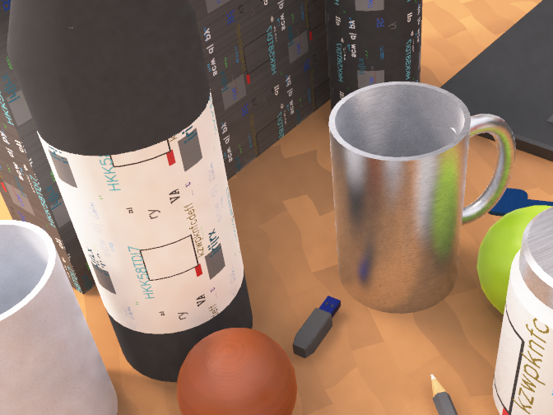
Estimate depth: the plug located at <315, 328>. Answer in centimeters. A rough figure will do. Digits only. 39
Kindly provide the distance between the spot at pixel <511, 25> and the plug located at <315, 328>. Answer in centimeters. A rough figure will do. Digits only. 38
The spot at pixel <511, 25> vs the spot at pixel <440, 137>: is the first one nearer the camera? Yes or no? no
how much deeper in the frame is the spot at pixel <34, 131> than the spot at pixel <169, 68>
Answer in centimeters. A rough figure will do. Digits only. 9
At what distance from the camera does the spot at pixel <295, 382> appear? Answer in centimeters. A rough figure will do. Digits only. 34
depth of the mug located at <409, 194>
Answer in centimeters. A rough figure will do. Digits only. 35
Do you think the spot at pixel <156, 214> or the spot at pixel <505, 258> is closer to the camera? spot at pixel <156, 214>
